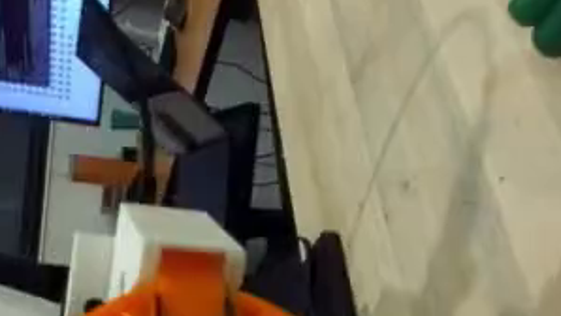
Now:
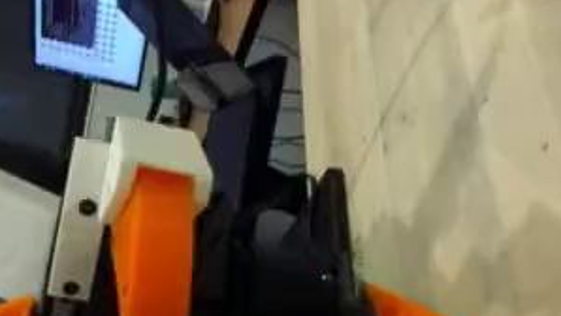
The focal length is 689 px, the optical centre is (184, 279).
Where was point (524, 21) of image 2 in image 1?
[536, 92]
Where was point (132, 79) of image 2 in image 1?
[92, 115]
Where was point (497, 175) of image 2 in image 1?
[524, 257]
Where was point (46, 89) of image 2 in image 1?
[4, 129]
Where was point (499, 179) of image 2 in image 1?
[527, 262]
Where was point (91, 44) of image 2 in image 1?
[47, 83]
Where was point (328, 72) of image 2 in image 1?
[309, 123]
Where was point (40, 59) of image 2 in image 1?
out of view
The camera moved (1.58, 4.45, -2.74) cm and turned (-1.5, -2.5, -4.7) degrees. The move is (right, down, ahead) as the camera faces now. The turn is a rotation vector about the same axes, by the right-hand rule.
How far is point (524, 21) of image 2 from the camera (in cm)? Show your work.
Match in image 1: (536, 92)
Lens distortion: small
With the camera's turn undone = (536, 92) rotated by (1.5, 2.5, 4.7) degrees = (593, 99)
Parallax in y = 99 − 21 = 78 px
Pixels from centre = 99 − 279 = -180 px
Depth = (focal length × move down − pixels from centre × move ahead) ÷ parallax = (689 × 4.45 − (-180) × (-2.74)) ÷ 78 = (3066.05 − 493.2) ÷ 78 = 2572.85 ÷ 78 = 33.0 cm
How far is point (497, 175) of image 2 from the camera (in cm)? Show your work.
Match in image 1: (524, 257)
Lens distortion: small
With the camera's turn undone = (524, 257) rotated by (1.5, 2.5, 4.7) degrees = (564, 268)
Parallax in y = 268 − 175 = 93 px
Pixels from centre = 268 − 279 = -11 px
Depth = (focal length × move down − pixels from centre × move ahead) ÷ parallax = (689 × 4.45 − (-11) × (-2.74)) ÷ 93 = (3066.05 − 30.14) ÷ 93 = 3035.91 ÷ 93 = 32.6 cm
